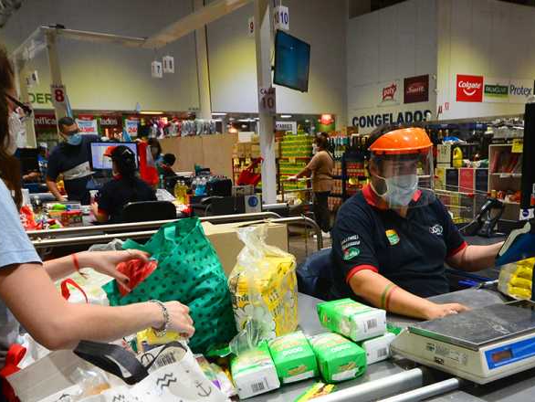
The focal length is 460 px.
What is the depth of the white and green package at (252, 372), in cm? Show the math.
Endpoints: (246, 350), (261, 394)
Actual span ≈ 11.7 cm
Span in pixels = √((261 - 246)² + (394 - 350)²) = 46 px
Distance = focal length · actual span / span in pixels = 460 · 11.7 / 46 = 117.0 cm
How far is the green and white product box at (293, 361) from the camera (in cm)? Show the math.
Endpoints: (287, 334), (302, 380)
Actual span ≈ 13.0 cm
Span in pixels = √((302 - 287)² + (380 - 334)²) = 48 px
Distance = focal length · actual span / span in pixels = 460 · 13.0 / 48 = 124.6 cm
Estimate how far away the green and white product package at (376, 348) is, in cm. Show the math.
Endpoints: (362, 348), (396, 335)
Actual span ≈ 10.5 cm
Span in pixels = √((396 - 362)² + (348 - 335)²) = 36 px
Distance = focal length · actual span / span in pixels = 460 · 10.5 / 36 = 134.2 cm
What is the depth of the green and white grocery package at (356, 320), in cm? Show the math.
Endpoints: (316, 307), (386, 332)
Actual span ≈ 21.9 cm
Span in pixels = √((386 - 316)² + (332 - 307)²) = 74 px
Distance = focal length · actual span / span in pixels = 460 · 21.9 / 74 = 136.1 cm
